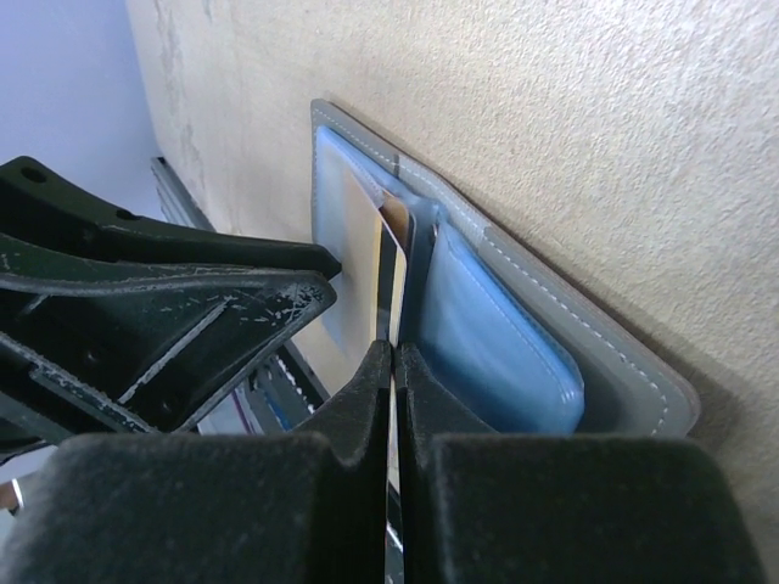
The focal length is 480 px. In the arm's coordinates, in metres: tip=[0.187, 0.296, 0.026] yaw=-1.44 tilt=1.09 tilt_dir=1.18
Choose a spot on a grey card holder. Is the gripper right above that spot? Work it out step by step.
Grey card holder: at (637, 396)
Spot straight below the gripper: (436, 335)
Gap right in the picture ≈ 0.070 m
Gap up in the picture ≈ 0.020 m, after correcting for the viewing angle (in raw pixels, the point is below the landing spot)
Picture right, in the arm's axes = (cos(yaw), sin(yaw)) = (cos(-1.44), sin(-1.44)) = (0.130, -0.991)
Picture up, in the arm's axes = (-sin(yaw), cos(yaw)) = (0.991, 0.130)
Move = gap right × picture right + gap up × picture up = 0.070 × (0.130, -0.991) + 0.020 × (0.991, 0.130) = (0.029, -0.067) m
New position = tip + move = (0.187, 0.296) + (0.029, -0.067) = (0.216, 0.229) m
Length of the move = √(0.029² + (-0.067)²) = 0.073 m
Lined up (within 0.02 m)? 0.073 ≥ 0.02, so no
